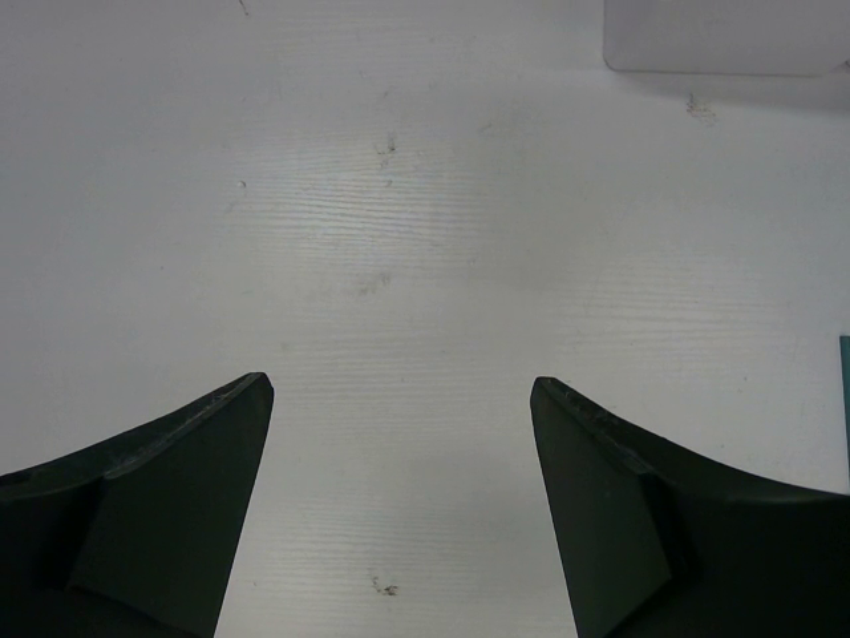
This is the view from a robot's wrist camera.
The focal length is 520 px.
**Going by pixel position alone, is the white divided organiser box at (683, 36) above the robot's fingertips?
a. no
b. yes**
b.

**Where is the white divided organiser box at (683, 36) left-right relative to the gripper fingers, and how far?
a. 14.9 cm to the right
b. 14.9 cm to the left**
a.

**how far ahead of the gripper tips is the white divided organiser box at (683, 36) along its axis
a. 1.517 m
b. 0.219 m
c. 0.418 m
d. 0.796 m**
b.

